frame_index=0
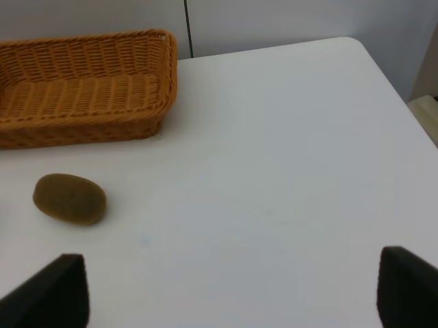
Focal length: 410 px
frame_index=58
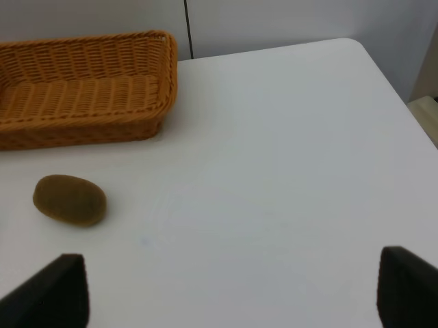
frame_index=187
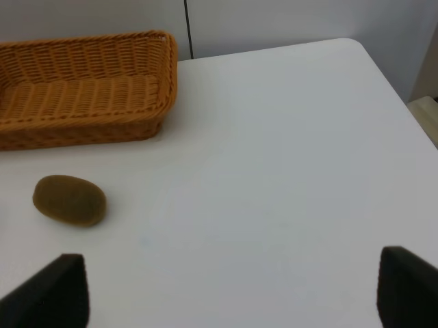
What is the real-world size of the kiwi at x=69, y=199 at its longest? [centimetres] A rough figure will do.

8

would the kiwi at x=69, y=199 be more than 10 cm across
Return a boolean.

false

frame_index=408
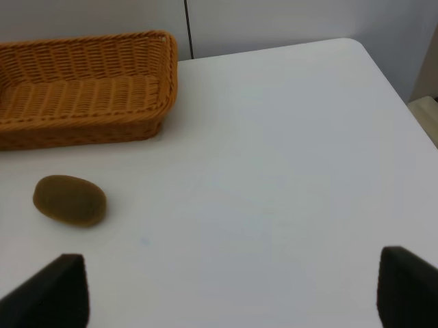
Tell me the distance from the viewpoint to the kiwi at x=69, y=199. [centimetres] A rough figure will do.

43

